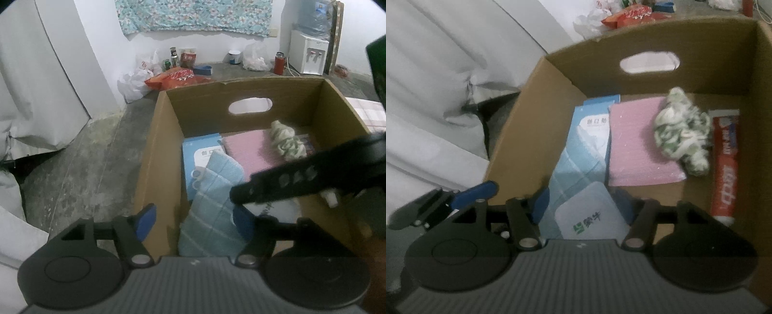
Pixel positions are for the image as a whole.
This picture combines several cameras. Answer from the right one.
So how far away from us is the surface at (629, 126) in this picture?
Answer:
218 mm
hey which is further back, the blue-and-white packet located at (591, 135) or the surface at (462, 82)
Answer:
The surface at (462, 82)
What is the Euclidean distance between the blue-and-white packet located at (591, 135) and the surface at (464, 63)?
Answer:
1246 mm
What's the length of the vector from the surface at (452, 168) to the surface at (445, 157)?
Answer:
85 mm
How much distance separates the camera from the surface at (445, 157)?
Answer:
831 mm
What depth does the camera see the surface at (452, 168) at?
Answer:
877 mm
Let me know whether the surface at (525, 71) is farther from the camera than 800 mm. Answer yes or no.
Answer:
Yes
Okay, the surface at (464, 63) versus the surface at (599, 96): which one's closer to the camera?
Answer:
The surface at (599, 96)
